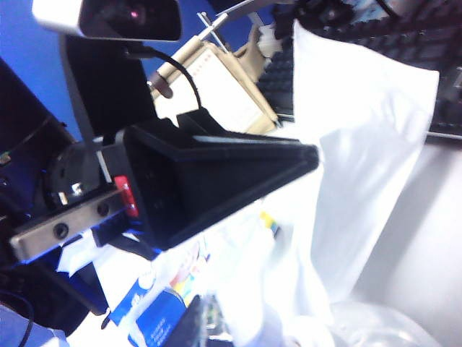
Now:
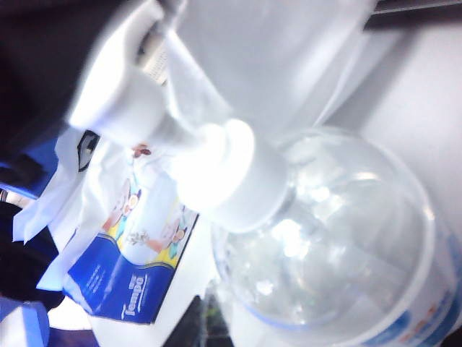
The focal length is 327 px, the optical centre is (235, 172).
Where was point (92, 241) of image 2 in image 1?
[158, 294]
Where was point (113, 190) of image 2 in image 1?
[182, 249]
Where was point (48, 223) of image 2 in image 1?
[93, 260]
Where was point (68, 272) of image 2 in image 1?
[135, 320]
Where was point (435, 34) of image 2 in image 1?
out of view
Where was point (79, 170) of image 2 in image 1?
hidden
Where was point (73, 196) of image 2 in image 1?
hidden
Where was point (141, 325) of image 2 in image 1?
out of view
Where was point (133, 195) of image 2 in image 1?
[202, 257]
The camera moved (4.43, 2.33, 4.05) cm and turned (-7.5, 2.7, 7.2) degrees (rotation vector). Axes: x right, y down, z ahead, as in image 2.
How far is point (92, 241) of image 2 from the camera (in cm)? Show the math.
Match in image 1: (158, 294)
Lens distortion: small
Corrected for the turn = (158, 294) rotated by (7.5, -2.7, -7.2) degrees = (158, 258)
Shift in x = 158 − 92 = 66 px
Pixels from centre = 158 − 235 = -77 px
Depth = (focal length × move right − pixels from centre × move ahead) / shift = (327 × 4.43 − (-77) × 4.05) / 66 = (1448.61 − (-311.85)) / 66 = 1760.46 / 66 = 26.7 cm
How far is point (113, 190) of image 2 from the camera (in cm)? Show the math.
Match in image 1: (182, 249)
Lens distortion: small
Corrected for the turn = (182, 249) rotated by (7.5, -2.7, -7.2) degrees = (175, 212)
Shift in x = 175 − 113 = 62 px
Pixels from centre = 175 − 235 = -60 px
Depth = (focal length × move right − pixels from centre × move ahead) / shift = (327 × 4.43 − (-60) × 4.05) / 62 = (1448.61 − (-243)) / 62 = 1691.61 / 62 = 27.3 cm
